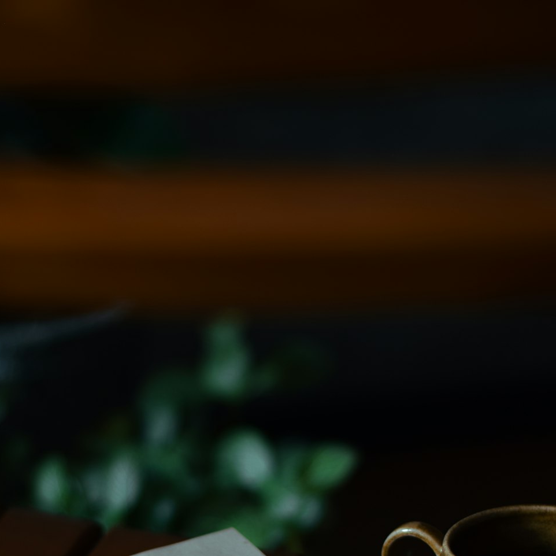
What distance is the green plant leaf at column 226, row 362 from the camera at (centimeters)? 158.4 cm or so.
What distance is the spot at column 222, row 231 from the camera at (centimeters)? 86.0 cm or so.
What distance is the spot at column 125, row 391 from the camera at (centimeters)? 202.9 cm or so.
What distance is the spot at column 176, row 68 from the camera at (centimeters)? 83.4 cm or so.
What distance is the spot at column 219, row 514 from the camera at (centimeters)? 145.9 cm or so.
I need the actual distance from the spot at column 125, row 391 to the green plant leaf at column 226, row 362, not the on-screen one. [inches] Somewhere around 18.2 in.
